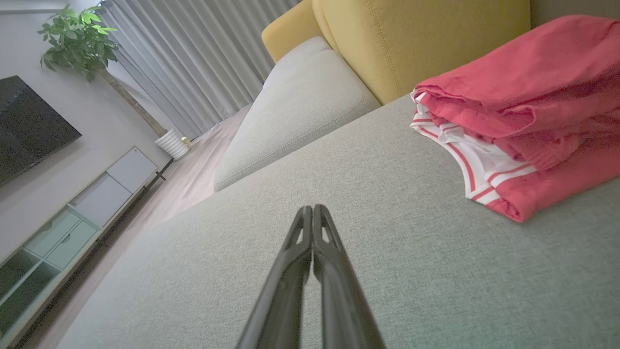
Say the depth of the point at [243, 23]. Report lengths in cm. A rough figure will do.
314 cm

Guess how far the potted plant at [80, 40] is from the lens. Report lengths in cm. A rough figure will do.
252 cm

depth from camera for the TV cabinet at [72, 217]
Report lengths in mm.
1863 mm

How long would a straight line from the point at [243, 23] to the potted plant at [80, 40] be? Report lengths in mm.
1891 mm

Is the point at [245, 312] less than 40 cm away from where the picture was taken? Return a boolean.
true

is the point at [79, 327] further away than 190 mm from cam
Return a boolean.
true

